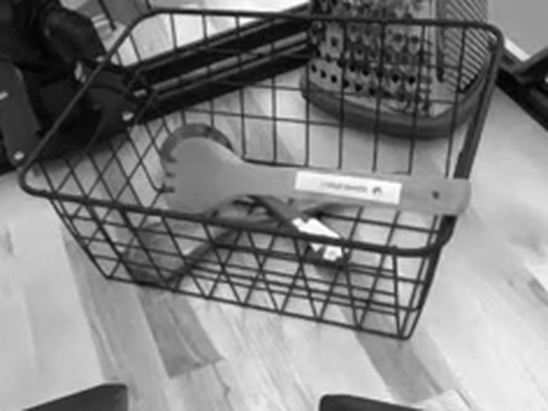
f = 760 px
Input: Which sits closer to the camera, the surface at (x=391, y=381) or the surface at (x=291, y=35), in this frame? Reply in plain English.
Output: Closer: the surface at (x=391, y=381)
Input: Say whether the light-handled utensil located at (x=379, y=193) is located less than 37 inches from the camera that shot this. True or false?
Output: True
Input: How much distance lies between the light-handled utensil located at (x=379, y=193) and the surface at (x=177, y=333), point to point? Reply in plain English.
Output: About 7.3 inches.
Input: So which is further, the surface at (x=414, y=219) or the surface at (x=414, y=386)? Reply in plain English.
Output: I'd go with the surface at (x=414, y=219).
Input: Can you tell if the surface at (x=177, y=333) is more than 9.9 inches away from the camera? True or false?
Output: True
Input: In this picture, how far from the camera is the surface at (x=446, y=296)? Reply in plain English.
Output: About 21.7 inches from the camera.
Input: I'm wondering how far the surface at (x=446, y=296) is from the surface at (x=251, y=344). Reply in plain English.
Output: About 5.6 inches.
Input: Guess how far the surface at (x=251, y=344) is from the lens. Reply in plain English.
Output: 21.0 inches or so.
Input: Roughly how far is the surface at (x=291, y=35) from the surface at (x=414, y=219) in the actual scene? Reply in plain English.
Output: It's about 10.4 inches.
